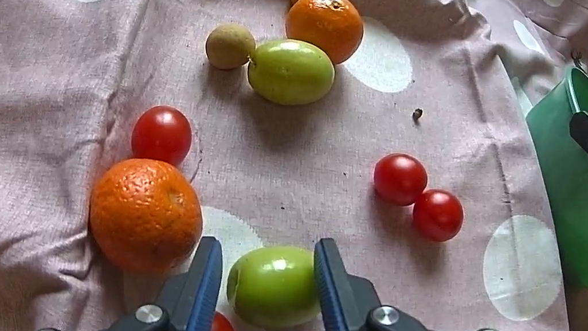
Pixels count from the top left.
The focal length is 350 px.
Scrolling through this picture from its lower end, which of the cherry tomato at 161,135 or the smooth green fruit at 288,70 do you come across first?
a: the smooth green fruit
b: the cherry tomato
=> b
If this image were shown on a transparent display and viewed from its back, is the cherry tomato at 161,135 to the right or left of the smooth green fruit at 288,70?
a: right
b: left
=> a
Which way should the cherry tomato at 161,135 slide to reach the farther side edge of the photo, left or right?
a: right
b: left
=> a
